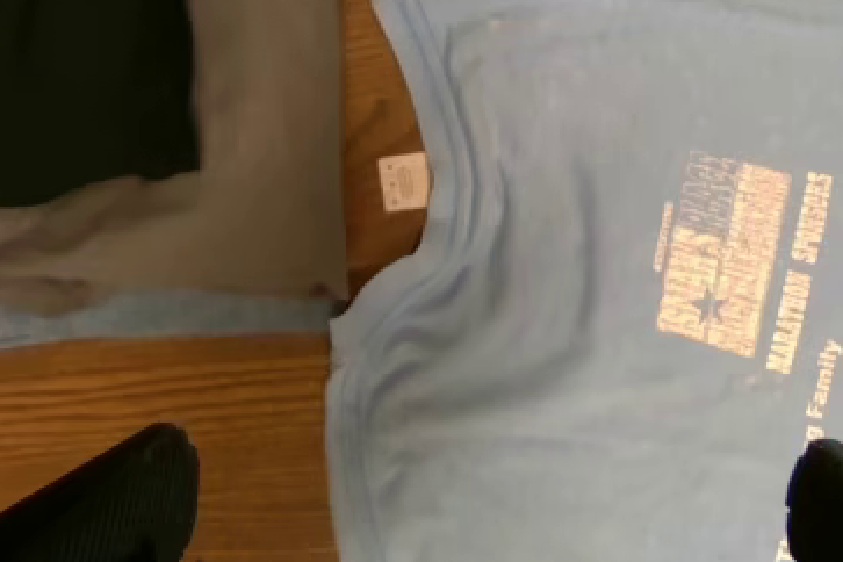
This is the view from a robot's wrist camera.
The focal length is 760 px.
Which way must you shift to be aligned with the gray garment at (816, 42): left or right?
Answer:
Right
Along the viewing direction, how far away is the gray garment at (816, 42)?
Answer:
36.5 centimetres
